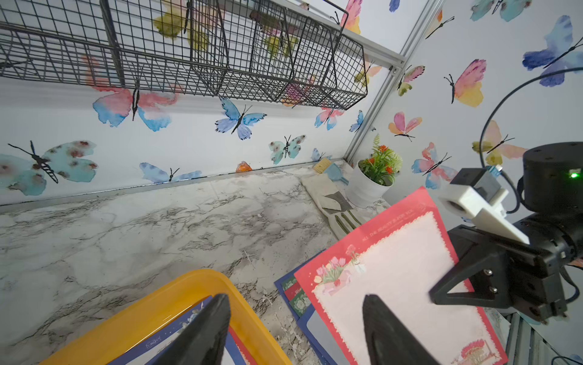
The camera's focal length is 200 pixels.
### Quick sanity check: is the red-bordered sheet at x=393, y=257 closer than 3.1 inches to the end effector tips?
No

